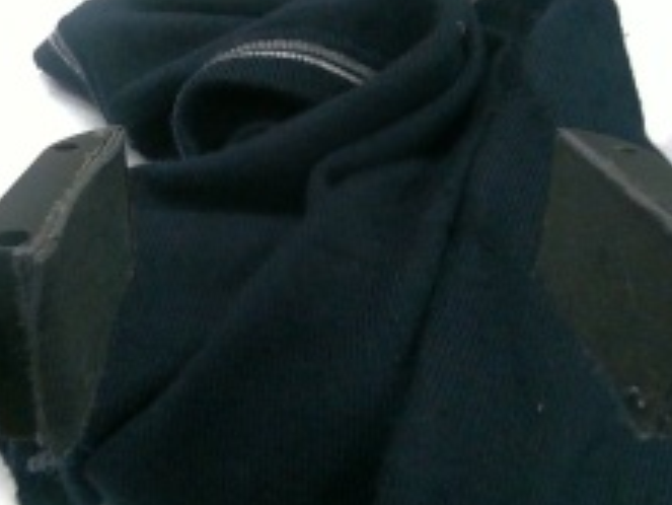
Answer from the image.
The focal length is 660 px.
distance from camera to the garment at x=366, y=330 (cm)?
17.3
Is distance camera to the spot at x=396, y=16 smaller than 11 cm? (Y/N)
N
The spot at x=603, y=320 is how far from the camera (cm)?
10.2
what is distance of the spot at x=624, y=260 to the camera
Use cm.
9.6
depth from camera for the spot at x=92, y=327
Use cm.
9.5
Let me check the distance from the spot at x=253, y=111 to the garment at x=366, y=330. Use cm.
11.1
Is the spot at x=120, y=104 further away from the camera than the spot at x=34, y=314? (Y/N)
Y
From where this photo was taken, how far away is the spot at x=253, y=111 (cm)?
24.7
